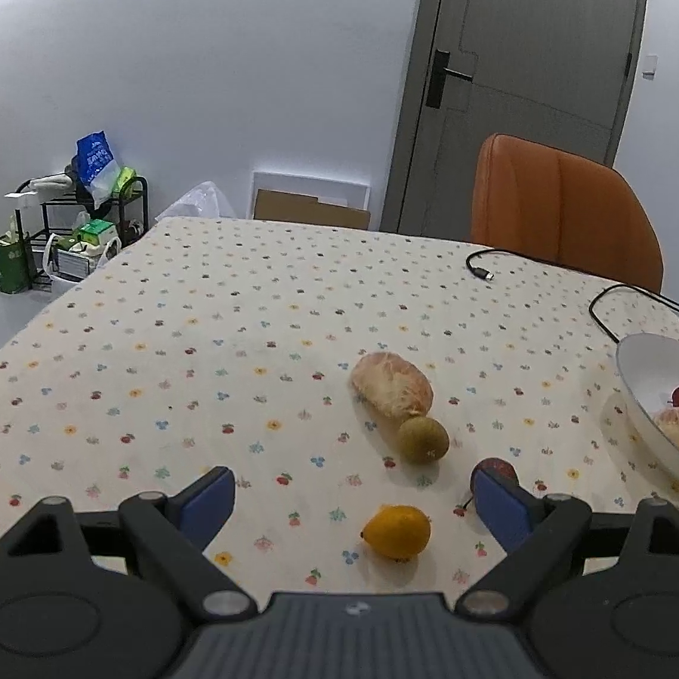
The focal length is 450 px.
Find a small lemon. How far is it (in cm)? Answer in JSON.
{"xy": [399, 531], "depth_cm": 17.6}
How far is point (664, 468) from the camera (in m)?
0.240
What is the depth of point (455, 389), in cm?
29.1
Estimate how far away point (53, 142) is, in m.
1.437
